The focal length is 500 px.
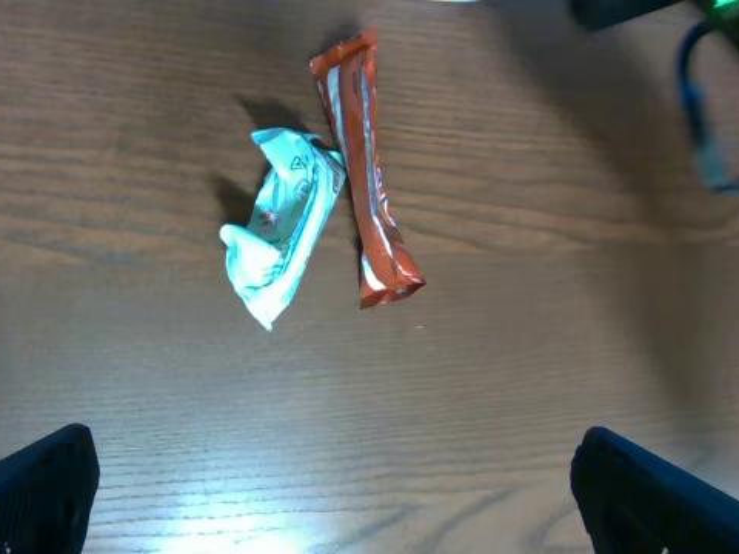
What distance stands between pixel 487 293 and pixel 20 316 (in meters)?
0.31

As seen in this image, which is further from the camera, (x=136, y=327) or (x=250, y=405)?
(x=250, y=405)

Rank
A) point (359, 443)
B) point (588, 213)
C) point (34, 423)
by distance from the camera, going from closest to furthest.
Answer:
point (34, 423)
point (359, 443)
point (588, 213)

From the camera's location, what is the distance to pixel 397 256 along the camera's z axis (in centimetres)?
33.1

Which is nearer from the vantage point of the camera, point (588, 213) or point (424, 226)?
point (424, 226)

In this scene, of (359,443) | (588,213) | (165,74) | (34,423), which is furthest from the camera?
(588,213)

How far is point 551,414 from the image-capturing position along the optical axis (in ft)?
1.31

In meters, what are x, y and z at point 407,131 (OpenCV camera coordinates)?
(0.026, -0.105, 0.363)

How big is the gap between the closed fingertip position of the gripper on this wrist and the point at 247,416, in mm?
243

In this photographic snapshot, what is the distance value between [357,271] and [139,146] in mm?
162

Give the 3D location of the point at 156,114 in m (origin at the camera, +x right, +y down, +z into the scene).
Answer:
(-0.134, -0.102, 0.304)

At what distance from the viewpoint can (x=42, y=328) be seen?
28.0cm

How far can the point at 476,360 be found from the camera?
0.38 m

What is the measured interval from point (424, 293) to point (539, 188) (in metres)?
0.13

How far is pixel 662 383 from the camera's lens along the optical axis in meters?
0.44

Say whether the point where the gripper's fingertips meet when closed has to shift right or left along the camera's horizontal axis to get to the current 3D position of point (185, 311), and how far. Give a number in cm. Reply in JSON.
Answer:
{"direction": "left", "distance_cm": 10.8}

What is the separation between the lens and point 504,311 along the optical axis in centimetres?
38.8

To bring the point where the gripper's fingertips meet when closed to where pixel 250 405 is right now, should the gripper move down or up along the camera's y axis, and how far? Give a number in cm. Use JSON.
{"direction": "down", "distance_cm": 5.0}

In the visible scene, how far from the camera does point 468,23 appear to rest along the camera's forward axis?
382 mm

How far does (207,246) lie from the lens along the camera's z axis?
31.4 centimetres

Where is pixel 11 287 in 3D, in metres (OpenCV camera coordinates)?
(-0.209, 0.006, 0.275)

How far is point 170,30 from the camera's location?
30.8 centimetres

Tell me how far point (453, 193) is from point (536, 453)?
21.0 centimetres

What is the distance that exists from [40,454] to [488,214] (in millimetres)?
347

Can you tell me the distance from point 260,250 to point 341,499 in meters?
0.18

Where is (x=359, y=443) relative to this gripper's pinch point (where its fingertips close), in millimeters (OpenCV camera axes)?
(1, 82, 251)

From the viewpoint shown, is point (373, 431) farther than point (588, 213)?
No
